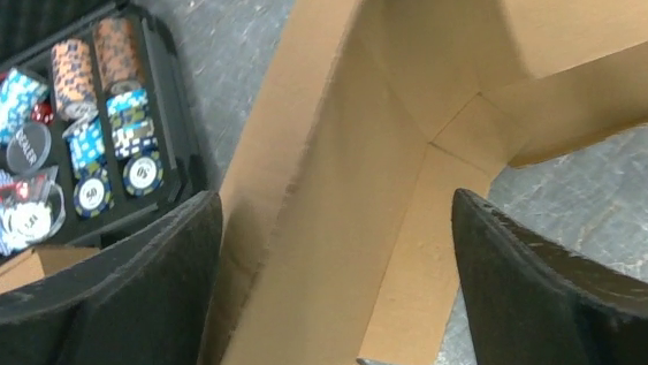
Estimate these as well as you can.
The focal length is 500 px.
- From the wrist camera view, how far is the cardboard located at (x=548, y=2) from the fingertips?
A: 5.8 cm
B: 8.7 cm
- B
